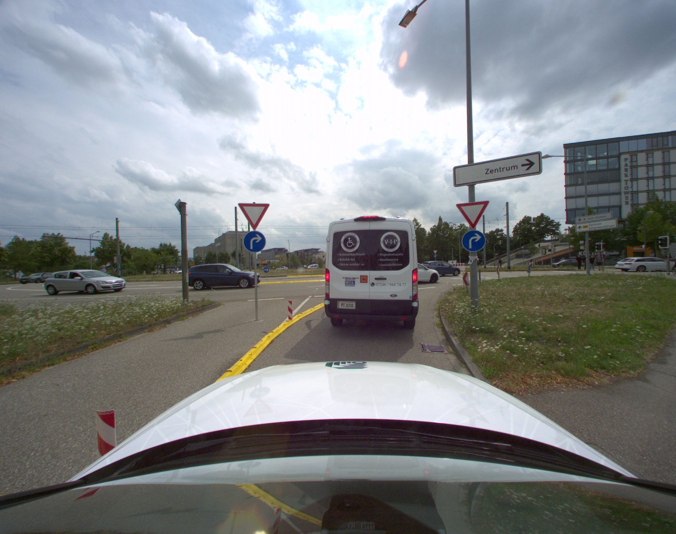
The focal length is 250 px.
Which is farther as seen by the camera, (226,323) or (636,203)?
(636,203)

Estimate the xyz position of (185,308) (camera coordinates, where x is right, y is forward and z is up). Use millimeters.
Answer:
(-4837, 7759, -1307)

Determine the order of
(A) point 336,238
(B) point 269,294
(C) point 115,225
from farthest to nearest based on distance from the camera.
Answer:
(C) point 115,225, (B) point 269,294, (A) point 336,238

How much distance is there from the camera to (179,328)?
6207mm

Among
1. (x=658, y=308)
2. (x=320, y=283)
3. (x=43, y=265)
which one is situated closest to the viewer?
(x=658, y=308)

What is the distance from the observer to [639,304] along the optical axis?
7.11m

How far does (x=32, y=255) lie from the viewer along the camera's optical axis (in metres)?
46.9

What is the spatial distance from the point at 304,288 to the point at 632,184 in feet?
275

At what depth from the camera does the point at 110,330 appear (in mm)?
5396

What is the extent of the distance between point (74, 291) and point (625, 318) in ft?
79.5

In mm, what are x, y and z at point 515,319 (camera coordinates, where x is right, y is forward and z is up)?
(3720, 5436, -1138)

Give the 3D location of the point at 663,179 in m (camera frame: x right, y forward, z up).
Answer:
(72.01, 56.83, 18.98)

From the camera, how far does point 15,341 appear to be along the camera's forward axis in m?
4.58

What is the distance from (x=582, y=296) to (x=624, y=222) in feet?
204

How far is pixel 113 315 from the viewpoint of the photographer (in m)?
6.81

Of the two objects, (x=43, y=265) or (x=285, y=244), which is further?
(x=43, y=265)

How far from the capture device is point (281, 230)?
7.11 meters

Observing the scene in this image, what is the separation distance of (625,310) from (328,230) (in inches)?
304

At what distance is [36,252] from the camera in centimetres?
4733

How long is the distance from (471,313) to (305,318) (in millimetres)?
4394

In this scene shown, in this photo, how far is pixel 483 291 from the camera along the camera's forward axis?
10.7 meters

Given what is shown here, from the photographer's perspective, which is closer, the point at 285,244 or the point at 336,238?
the point at 336,238

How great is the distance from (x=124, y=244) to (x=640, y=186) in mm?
122333
